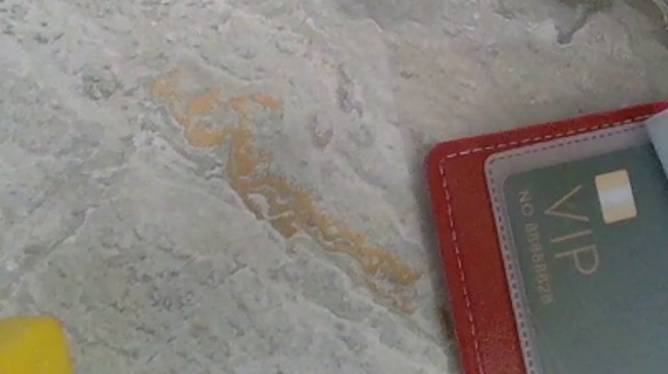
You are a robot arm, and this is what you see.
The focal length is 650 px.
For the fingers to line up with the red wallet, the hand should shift 0.022 m to the right.
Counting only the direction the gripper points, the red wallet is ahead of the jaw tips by 0.043 m.
